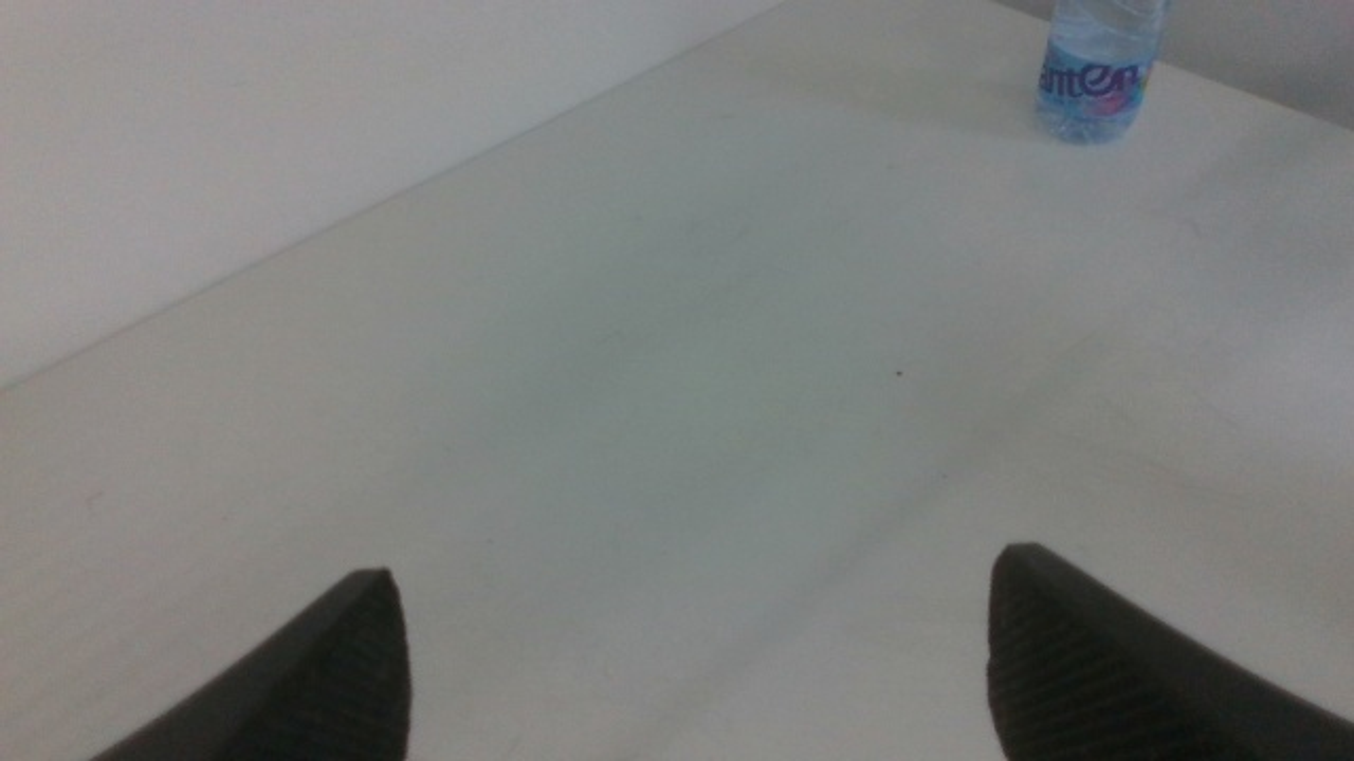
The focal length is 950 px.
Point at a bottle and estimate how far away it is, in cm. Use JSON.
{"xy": [1101, 77], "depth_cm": 56.9}
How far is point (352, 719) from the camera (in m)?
0.094
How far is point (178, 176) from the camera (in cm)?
52.8
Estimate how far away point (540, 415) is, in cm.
49.0
